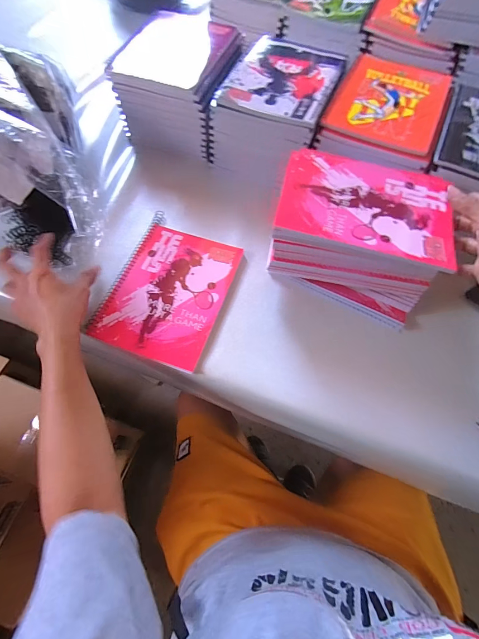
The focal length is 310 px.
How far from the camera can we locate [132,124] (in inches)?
20.64

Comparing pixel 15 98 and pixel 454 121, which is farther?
pixel 454 121

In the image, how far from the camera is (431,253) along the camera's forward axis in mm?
341

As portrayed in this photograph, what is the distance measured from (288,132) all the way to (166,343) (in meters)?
0.34

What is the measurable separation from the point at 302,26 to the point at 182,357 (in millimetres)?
627

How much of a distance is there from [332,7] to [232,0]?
0.19 meters

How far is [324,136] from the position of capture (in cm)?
44.0

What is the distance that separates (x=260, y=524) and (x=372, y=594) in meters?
0.19

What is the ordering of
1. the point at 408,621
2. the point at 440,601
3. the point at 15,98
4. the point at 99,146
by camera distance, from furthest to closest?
the point at 99,146
the point at 440,601
the point at 15,98
the point at 408,621

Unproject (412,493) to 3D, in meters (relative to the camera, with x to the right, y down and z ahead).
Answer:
(0.276, 0.278, 0.499)

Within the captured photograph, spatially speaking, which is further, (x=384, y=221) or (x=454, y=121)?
(x=454, y=121)

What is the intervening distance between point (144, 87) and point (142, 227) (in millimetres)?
218

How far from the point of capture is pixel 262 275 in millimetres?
456

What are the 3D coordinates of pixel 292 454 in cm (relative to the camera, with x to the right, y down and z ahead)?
(18.9, 47.8, 110.7)

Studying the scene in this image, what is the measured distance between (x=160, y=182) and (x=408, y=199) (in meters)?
0.40

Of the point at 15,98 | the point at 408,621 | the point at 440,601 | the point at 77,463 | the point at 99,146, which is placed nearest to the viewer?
the point at 408,621

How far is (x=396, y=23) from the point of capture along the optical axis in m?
0.55

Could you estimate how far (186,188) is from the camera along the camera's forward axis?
1.799 ft

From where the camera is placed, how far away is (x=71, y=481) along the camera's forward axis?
11.36 inches

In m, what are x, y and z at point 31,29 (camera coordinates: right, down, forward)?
(-0.492, -0.686, 0.738)

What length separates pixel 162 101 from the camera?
49.3 centimetres

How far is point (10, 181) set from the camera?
368 mm
